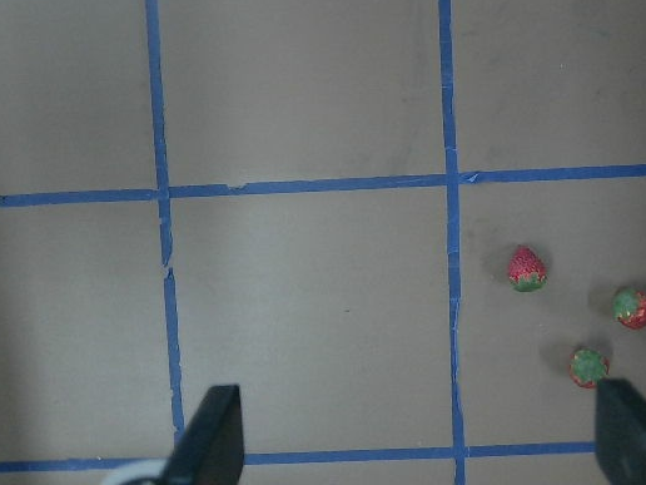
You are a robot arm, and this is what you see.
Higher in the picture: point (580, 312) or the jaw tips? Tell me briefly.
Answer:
In the picture, point (580, 312) appears higher than the jaw tips.
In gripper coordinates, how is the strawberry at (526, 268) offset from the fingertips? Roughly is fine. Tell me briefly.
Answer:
Shift 11cm to the right, 4cm down and 30cm forward.
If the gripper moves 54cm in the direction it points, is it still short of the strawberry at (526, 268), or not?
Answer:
no
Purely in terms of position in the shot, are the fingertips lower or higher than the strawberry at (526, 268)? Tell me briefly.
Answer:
The fingertips are lower in the shot.
